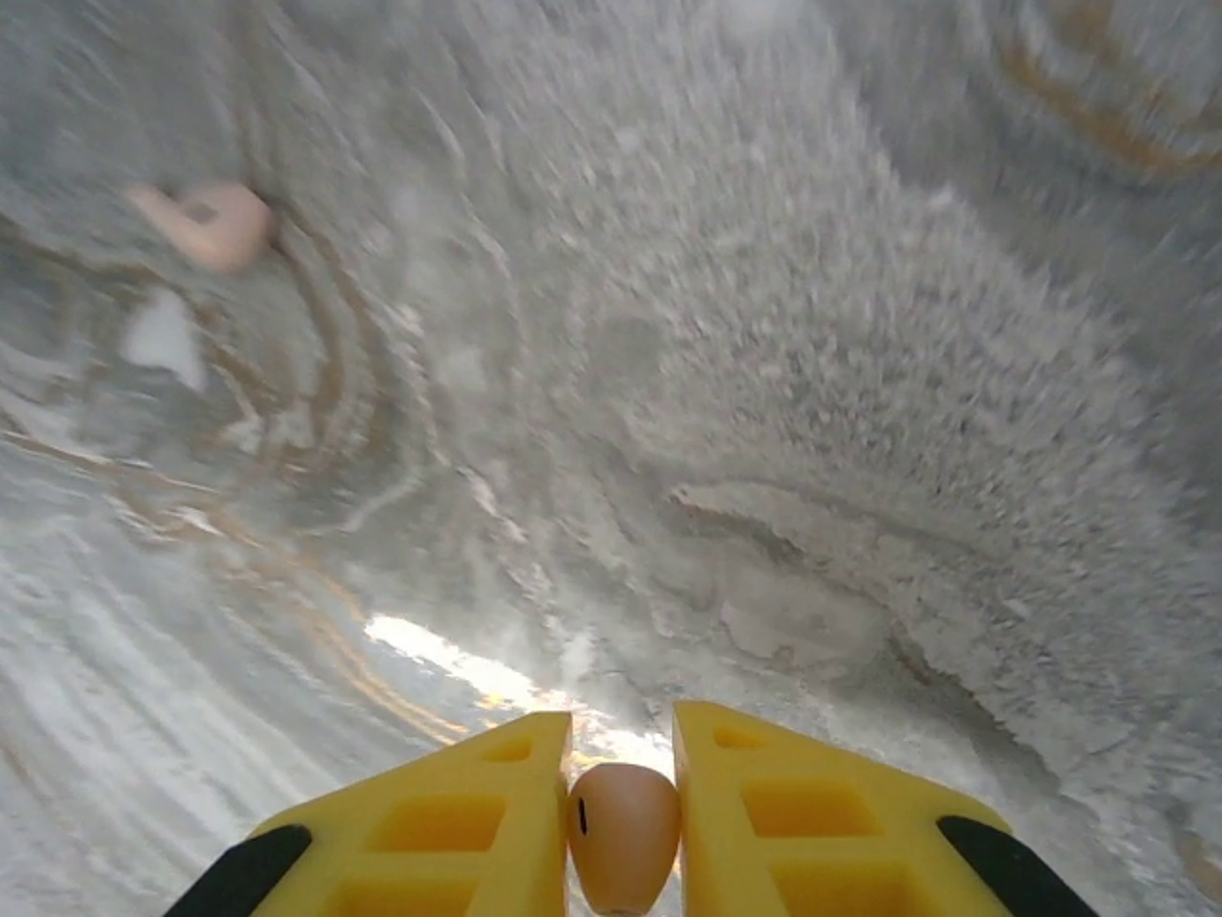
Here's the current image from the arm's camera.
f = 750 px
Along the viewing direction, how far away is the small peach smooth-plastic earbud near x=218, y=224? Round it.
13 centimetres.

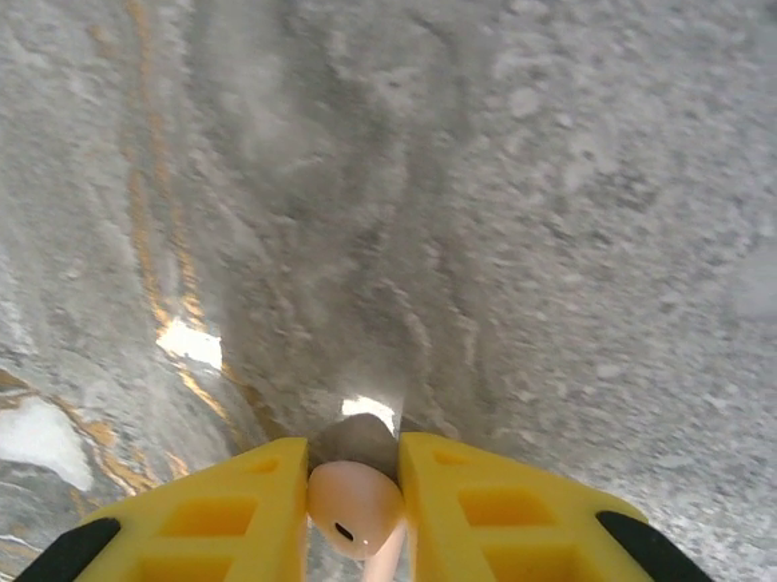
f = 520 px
Along the viewing direction, how far away is the earbud? Round it.
9 centimetres.

